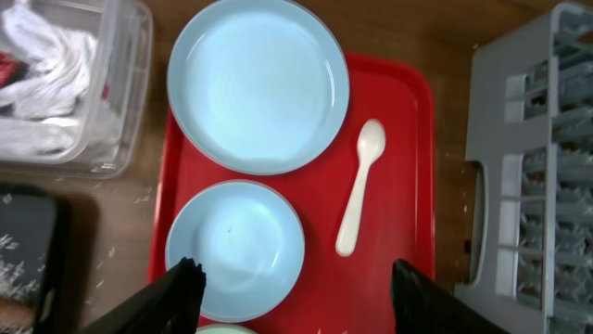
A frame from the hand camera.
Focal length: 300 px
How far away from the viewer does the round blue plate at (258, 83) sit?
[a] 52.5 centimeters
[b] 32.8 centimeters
b
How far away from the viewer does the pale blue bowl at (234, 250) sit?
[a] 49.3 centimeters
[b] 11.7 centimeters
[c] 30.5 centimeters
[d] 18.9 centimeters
c
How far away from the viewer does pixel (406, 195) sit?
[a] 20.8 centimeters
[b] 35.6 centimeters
b
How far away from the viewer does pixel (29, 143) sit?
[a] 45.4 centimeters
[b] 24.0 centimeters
b
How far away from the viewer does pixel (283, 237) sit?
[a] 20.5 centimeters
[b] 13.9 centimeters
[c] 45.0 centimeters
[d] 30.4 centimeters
d
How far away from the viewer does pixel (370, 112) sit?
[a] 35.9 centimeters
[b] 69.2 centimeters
a
